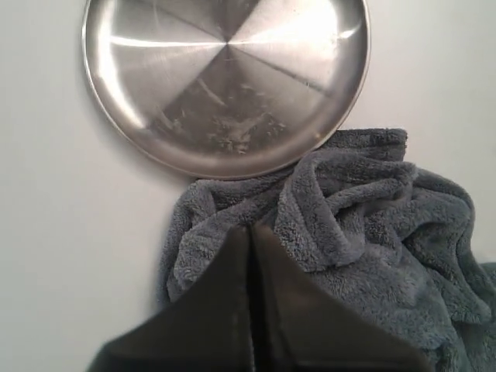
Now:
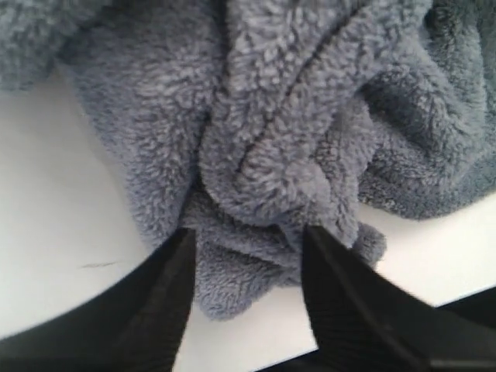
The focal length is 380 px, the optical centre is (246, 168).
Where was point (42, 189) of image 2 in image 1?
out of view
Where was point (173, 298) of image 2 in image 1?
on the gripper
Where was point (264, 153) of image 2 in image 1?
out of view
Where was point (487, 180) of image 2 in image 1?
out of view
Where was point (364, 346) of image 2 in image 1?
on the gripper
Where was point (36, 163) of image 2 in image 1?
out of view
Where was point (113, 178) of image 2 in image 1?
out of view
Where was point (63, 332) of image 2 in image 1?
on the gripper
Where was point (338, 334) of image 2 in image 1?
on the gripper
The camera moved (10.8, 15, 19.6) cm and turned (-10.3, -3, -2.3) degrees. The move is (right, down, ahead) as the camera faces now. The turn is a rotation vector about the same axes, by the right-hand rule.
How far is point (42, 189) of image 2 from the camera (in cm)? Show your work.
Same point in image 1: out of view, so can't triangulate
Depth by eye ≈ 18.9 cm
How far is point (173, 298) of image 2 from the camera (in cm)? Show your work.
Same point in image 1: it moves with the camera, so can't triangulate
Depth by eye ≈ 10.2 cm
